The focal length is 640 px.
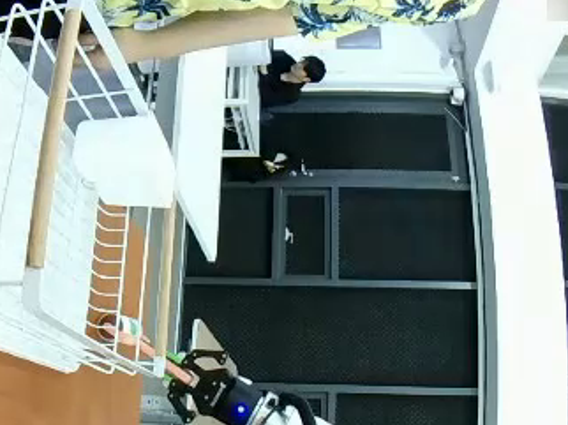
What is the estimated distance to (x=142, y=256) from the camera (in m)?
1.260

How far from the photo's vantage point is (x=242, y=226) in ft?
11.575

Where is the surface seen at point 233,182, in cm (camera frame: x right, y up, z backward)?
(-28.1, 17.2, -362.6)

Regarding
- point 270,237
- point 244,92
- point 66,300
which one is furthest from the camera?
point 270,237

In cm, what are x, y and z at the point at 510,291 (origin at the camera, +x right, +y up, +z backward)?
(118.2, -37.9, -316.8)

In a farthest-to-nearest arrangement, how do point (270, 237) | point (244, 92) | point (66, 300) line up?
1. point (270, 237)
2. point (244, 92)
3. point (66, 300)

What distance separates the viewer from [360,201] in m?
3.566

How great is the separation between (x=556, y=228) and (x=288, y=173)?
1.529 m

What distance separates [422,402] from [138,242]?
229.0 centimetres

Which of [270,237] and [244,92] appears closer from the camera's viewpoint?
[244,92]

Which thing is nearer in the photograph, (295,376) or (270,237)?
(295,376)

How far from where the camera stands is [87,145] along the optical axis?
89.0 cm

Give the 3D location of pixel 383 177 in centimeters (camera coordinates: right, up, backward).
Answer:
(56.4, 20.5, -359.3)

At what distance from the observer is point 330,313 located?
3305 millimetres

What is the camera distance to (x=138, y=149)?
891mm

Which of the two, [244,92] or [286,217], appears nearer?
[244,92]

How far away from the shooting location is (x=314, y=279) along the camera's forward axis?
337.9cm

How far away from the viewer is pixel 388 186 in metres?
3.579

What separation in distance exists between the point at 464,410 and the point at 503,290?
0.641 meters

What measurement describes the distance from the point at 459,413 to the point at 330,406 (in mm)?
667

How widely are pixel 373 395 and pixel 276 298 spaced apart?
0.718 meters

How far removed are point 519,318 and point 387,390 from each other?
780 millimetres

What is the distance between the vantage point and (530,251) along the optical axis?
3252 mm
